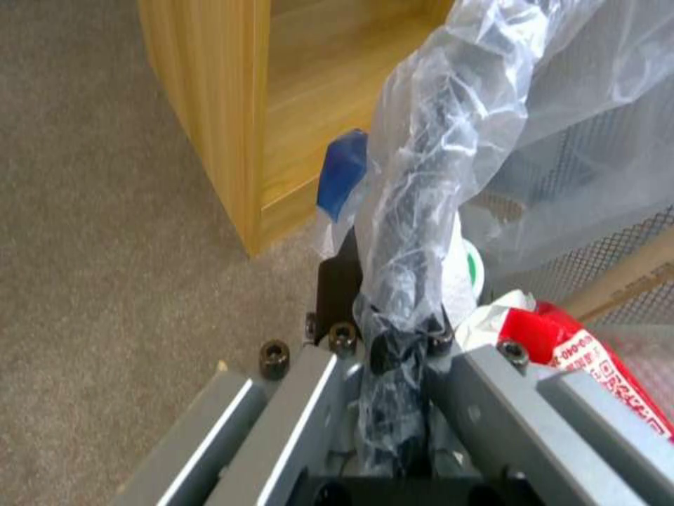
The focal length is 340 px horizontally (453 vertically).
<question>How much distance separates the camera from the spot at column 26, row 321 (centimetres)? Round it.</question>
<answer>44</answer>
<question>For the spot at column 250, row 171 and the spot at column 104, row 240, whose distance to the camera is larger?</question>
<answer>spot at column 104, row 240</answer>
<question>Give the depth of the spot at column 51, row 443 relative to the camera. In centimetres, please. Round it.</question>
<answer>40</answer>
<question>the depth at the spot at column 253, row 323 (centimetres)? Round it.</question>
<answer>50</answer>
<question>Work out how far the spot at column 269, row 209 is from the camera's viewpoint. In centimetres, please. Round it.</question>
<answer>48</answer>
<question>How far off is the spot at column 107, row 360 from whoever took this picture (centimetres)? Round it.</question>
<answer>44</answer>
